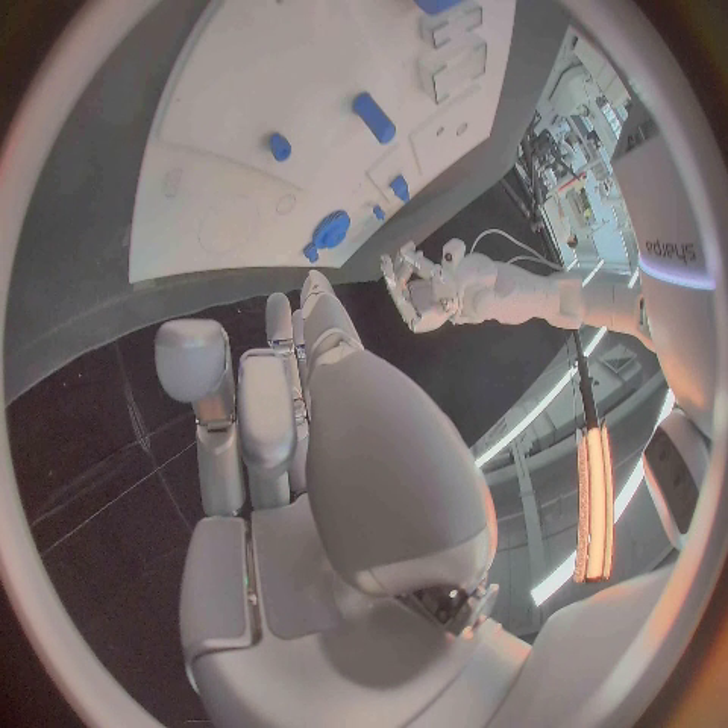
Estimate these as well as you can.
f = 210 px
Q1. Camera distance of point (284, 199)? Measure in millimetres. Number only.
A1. 184

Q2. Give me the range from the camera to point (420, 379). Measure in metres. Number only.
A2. 1.123

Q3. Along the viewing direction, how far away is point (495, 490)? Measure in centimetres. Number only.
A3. 227.6

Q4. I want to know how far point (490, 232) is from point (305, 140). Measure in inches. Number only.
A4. 30.6

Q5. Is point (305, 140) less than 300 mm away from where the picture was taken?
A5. yes

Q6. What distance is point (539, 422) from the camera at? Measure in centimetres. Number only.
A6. 229.5

